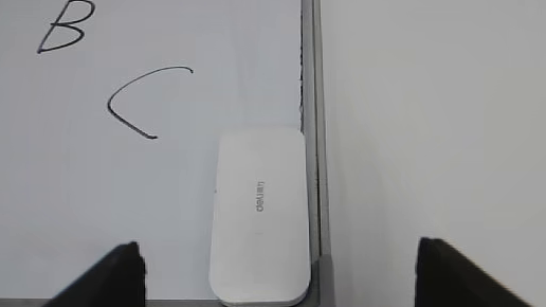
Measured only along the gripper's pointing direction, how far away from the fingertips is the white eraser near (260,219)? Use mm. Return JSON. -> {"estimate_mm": 193}
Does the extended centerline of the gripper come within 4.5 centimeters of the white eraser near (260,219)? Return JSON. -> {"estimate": false}
